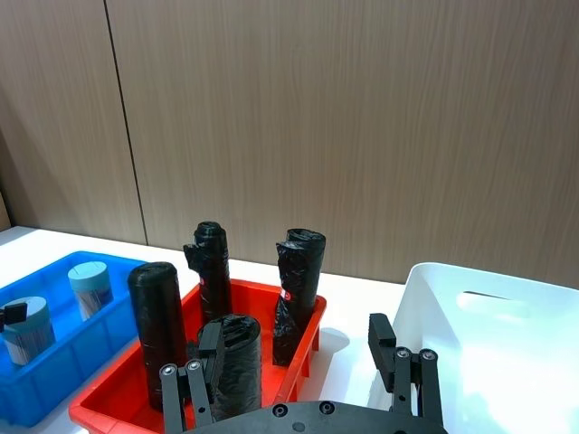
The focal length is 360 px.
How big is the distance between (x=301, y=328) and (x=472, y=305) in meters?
0.211

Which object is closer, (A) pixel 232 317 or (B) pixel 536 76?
(A) pixel 232 317

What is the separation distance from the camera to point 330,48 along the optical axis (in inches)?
20.22

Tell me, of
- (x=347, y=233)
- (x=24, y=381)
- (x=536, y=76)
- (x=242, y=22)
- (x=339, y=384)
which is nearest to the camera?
(x=24, y=381)

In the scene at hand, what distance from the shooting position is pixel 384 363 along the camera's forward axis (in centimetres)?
14.1

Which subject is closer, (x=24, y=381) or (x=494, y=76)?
(x=24, y=381)

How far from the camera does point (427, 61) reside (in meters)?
0.480

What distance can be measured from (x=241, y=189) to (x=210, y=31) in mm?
261

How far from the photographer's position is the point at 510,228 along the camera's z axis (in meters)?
0.526

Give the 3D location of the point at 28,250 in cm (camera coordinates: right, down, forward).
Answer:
(-53.9, 7.0, 73.4)

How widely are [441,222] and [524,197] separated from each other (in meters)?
0.117

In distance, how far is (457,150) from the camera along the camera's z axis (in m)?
0.510

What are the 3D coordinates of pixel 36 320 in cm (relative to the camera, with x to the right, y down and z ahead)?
(-28.7, 11.8, 40.4)

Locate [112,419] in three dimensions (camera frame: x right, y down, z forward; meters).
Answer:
(-0.144, 0.167, 0.291)

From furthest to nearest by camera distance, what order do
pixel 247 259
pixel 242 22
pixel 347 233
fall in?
pixel 247 259
pixel 347 233
pixel 242 22

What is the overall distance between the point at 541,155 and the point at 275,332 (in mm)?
425

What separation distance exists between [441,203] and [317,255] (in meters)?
0.256

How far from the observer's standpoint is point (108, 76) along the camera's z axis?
63.7 centimetres

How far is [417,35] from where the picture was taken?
47.4 centimetres

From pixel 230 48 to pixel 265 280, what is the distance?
389 mm

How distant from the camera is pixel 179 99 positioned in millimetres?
618

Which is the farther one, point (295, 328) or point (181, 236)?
point (181, 236)

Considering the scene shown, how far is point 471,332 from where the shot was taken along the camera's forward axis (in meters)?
0.444
